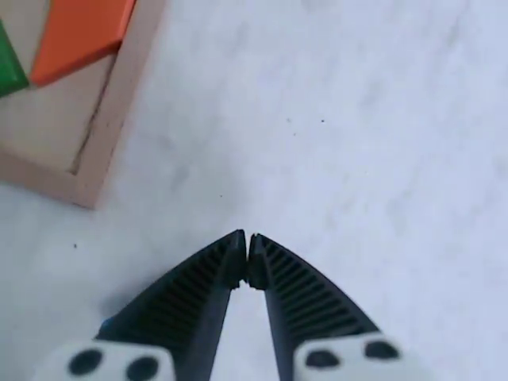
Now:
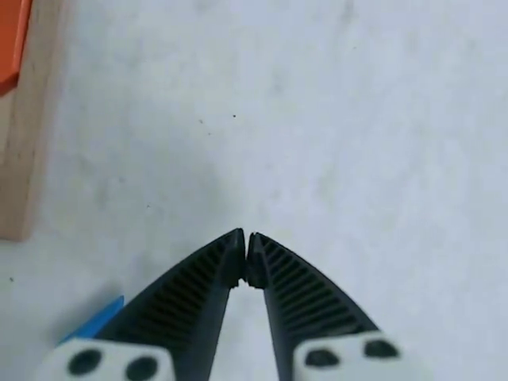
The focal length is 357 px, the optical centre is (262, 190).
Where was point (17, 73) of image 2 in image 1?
[120, 41]
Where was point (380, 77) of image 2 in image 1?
[468, 108]
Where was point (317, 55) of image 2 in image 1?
[411, 75]
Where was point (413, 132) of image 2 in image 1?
[490, 168]
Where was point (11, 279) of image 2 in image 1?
[75, 246]
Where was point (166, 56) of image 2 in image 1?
[264, 50]
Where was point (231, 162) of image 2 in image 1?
[308, 166]
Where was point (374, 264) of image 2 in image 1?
[427, 291]
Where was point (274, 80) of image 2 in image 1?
[365, 92]
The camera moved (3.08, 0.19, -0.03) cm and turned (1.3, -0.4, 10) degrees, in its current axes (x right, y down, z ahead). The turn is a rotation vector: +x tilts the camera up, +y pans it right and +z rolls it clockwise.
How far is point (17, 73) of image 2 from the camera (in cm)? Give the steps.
Match in image 1: (120, 41)
Lens distortion: small
With the camera's turn undone = (120, 41) rotated by (-1.3, 0.4, -10) degrees = (101, 77)
Disparity in x = 101 - 17 = 84 px
Pixels from centre = 101 - 262 = -161 px
Depth = (focal length * move right - pixels from centre * move ahead) / disparity = (357 * 3.08 - (-161) * (-0.03)) / 84 = (1099.56 - 4.83) / 84 = 1094.73 / 84 = 13.0 cm
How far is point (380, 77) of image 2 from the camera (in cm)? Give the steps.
Match in image 1: (468, 108)
Lens distortion: small
With the camera's turn undone = (468, 108) rotated by (-1.3, 0.4, -10) degrees = (453, 82)
Disparity in x = 453 - 380 = 73 px
Pixels from centre = 453 - 262 = 191 px
Depth = (focal length * move right - pixels from centre * move ahead) / disparity = (357 * 3.08 - 191 * (-0.03)) / 73 = (1099.56 - (-5.73)) / 73 = 1105.29 / 73 = 15.1 cm
